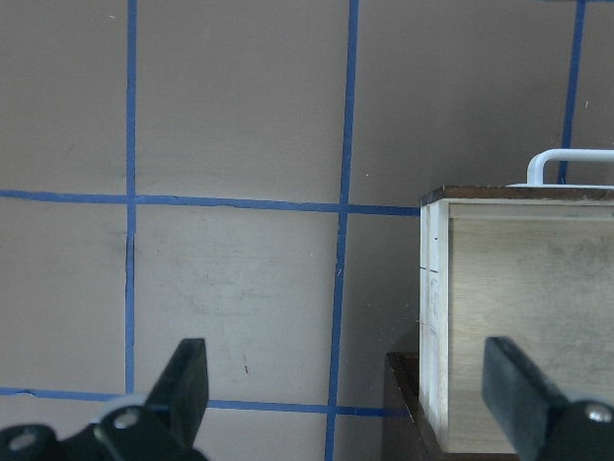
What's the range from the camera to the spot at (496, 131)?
50.1 centimetres.
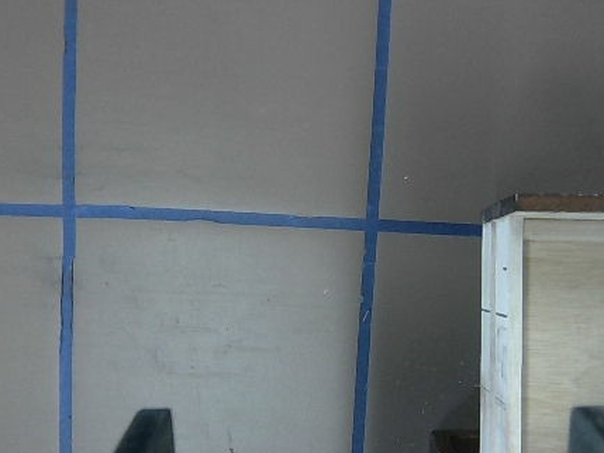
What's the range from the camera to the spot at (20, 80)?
51.8 centimetres.
